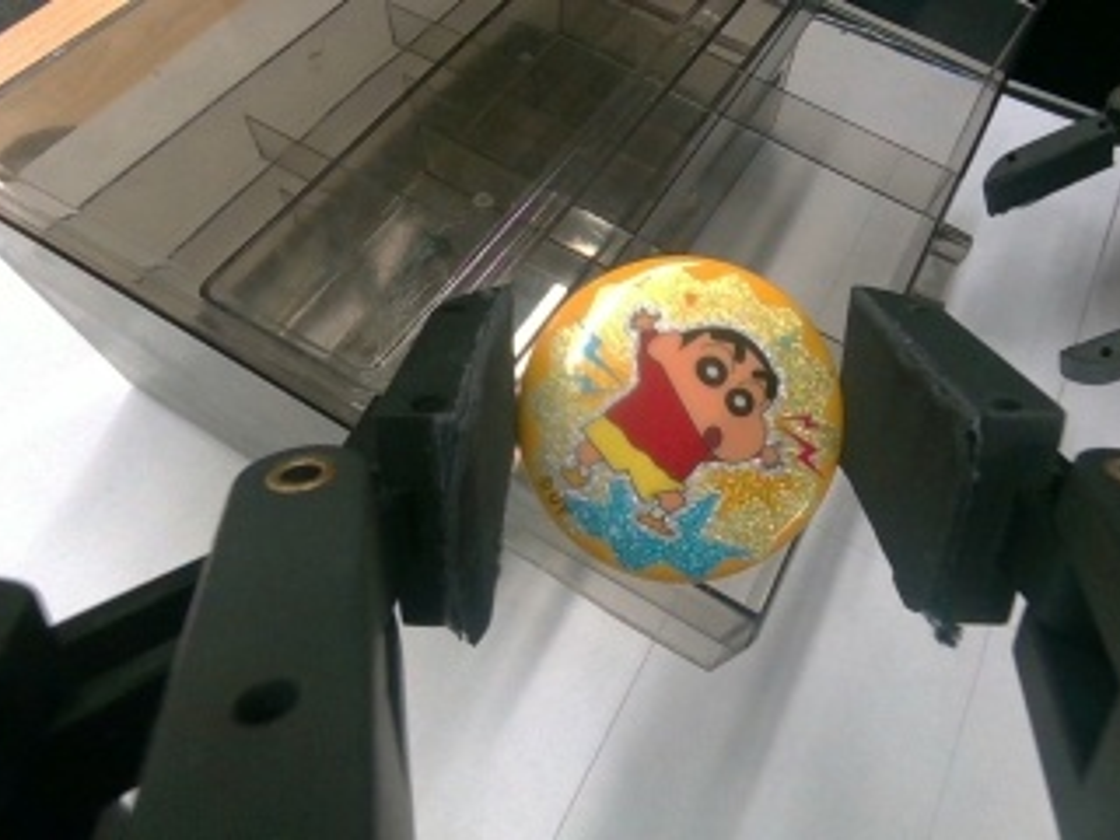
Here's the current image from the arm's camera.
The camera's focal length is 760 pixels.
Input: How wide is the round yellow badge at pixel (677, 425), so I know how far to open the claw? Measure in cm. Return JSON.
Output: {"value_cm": 4.1}
